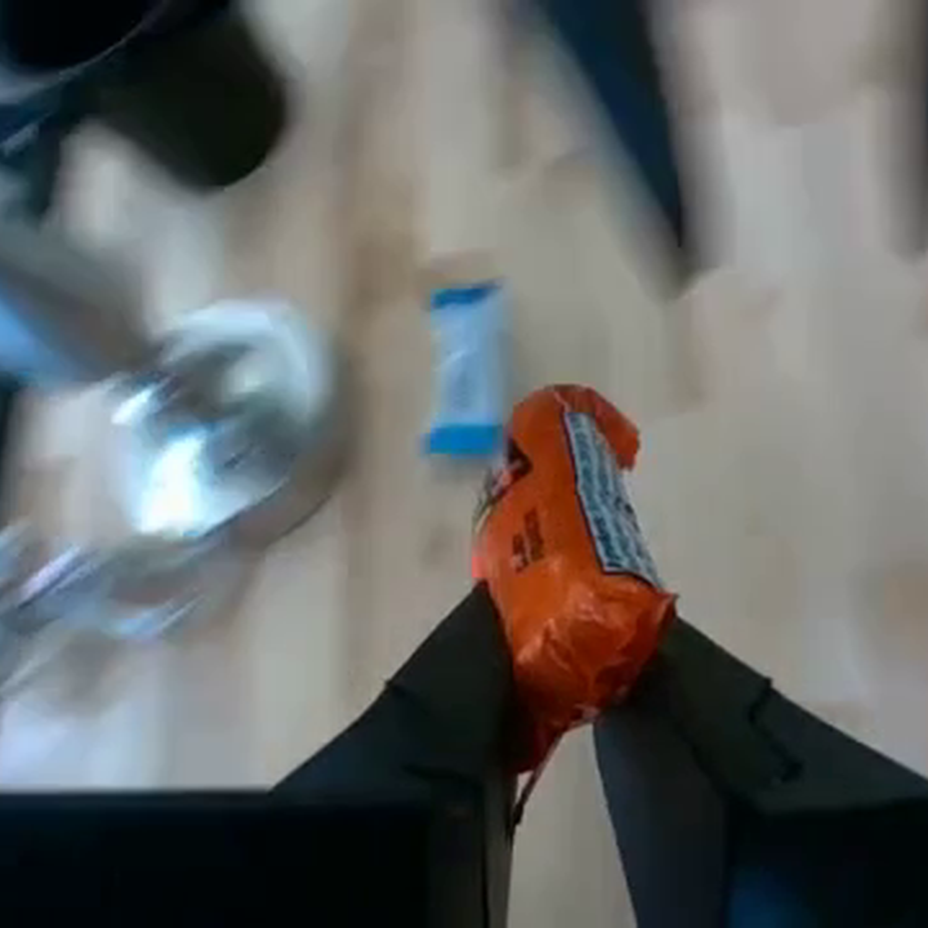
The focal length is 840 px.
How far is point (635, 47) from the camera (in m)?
0.12
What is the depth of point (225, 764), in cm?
38.1
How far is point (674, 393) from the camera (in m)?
0.37
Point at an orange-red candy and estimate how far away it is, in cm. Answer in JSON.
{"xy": [570, 560], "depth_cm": 8.4}
